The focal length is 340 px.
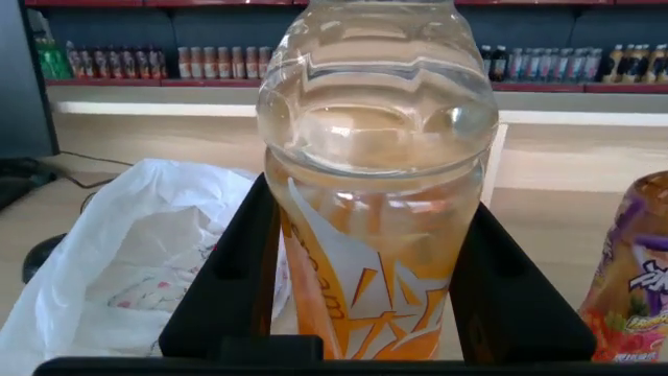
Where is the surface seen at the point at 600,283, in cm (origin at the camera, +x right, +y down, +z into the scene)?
(25.6, 9.2, 32.3)

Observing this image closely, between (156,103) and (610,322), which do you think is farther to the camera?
(156,103)

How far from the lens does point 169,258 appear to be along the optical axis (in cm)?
47.3

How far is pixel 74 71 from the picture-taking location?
165.6 cm

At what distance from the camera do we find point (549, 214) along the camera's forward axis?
1.851 feet

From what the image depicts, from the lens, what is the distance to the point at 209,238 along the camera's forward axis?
1.651 ft

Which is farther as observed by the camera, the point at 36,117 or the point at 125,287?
the point at 36,117

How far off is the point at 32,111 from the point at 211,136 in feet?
0.87

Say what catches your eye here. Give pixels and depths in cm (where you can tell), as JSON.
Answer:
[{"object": "bag", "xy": [124, 260], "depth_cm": 45.5}, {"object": "bottle", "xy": [377, 209]}]

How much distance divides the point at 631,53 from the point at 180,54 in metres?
2.19

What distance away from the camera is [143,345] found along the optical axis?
0.34 metres

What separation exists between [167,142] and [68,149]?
21.4 cm

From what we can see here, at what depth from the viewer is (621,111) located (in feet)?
1.60

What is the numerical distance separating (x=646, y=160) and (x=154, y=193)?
0.82 m

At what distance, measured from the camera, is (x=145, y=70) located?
168.8 centimetres

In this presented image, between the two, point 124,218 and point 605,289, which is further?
point 124,218

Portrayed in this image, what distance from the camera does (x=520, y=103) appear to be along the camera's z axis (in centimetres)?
52.3

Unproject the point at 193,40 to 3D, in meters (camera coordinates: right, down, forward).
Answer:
(-0.760, -0.805, 1.863)
